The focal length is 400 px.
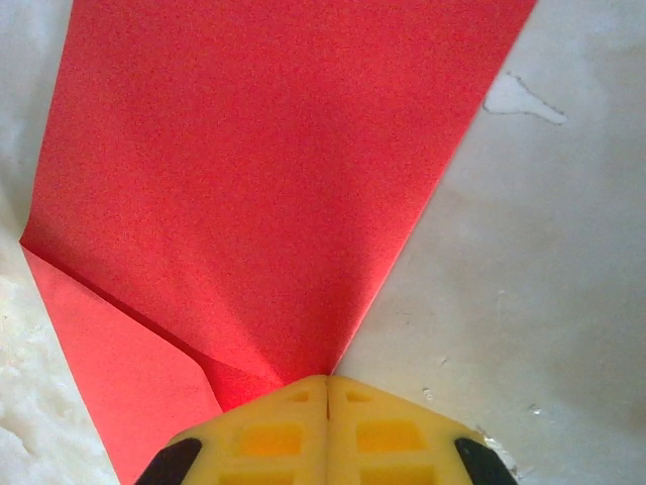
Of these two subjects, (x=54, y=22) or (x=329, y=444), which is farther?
(x=54, y=22)

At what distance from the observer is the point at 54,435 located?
0.440ft

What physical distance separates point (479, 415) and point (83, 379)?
4.54 inches

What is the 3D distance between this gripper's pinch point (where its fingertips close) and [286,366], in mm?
12

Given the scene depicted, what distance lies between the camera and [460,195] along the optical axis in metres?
0.076

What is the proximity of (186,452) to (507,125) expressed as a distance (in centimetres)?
7.7

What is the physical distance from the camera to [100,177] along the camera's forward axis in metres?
0.105

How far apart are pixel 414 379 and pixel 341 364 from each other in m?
0.017

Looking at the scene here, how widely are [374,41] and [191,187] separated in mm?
53

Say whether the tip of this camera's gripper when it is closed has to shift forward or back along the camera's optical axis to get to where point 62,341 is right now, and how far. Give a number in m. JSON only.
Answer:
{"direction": "forward", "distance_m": 0.030}

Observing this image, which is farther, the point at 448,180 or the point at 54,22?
the point at 54,22

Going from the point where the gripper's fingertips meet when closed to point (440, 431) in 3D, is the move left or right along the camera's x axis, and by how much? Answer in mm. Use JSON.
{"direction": "right", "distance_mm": 19}

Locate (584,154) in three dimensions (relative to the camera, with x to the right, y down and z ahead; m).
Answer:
(0.045, -0.016, 0.068)

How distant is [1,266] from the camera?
0.416 ft

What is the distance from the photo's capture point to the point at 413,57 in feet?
0.244

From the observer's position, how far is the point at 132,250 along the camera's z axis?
10.6 cm

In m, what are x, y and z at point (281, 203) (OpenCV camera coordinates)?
(-0.009, -0.010, 0.089)

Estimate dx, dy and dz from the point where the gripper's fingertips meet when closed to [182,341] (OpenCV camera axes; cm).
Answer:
(-3.8, -1.0, 1.3)

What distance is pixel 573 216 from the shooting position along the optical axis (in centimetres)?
7.0

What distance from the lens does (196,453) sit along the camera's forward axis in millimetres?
60

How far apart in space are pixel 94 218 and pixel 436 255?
0.091 m

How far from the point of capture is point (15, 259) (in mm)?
124

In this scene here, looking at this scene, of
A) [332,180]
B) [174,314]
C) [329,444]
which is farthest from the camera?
[174,314]

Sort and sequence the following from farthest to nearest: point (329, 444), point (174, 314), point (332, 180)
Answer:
point (174, 314) → point (332, 180) → point (329, 444)

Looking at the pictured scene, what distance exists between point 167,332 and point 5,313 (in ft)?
0.221

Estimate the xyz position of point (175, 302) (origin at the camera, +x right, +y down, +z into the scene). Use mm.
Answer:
(-39, 15, 105)
